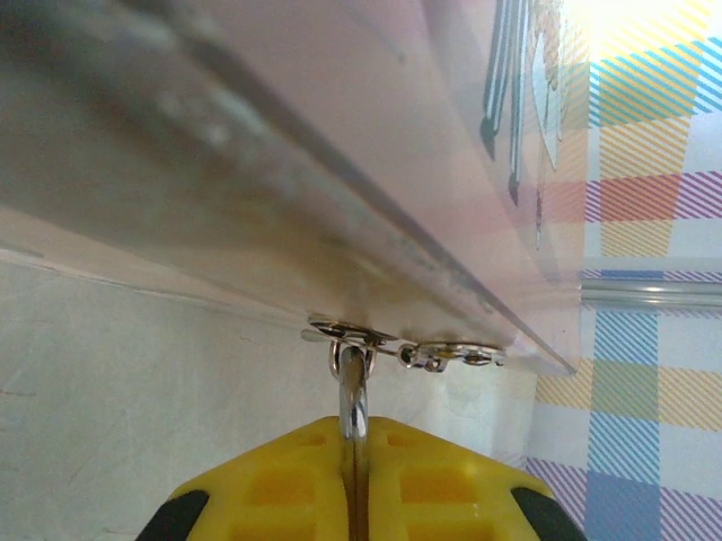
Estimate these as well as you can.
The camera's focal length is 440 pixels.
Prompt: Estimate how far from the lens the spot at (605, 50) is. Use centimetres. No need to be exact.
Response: 44

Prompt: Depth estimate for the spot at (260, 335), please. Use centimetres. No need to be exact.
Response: 14

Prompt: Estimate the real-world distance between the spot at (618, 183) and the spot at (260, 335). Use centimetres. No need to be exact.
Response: 59

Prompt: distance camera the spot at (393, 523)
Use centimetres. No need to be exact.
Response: 5

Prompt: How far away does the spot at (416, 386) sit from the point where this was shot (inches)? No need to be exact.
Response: 10

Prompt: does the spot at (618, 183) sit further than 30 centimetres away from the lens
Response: Yes.

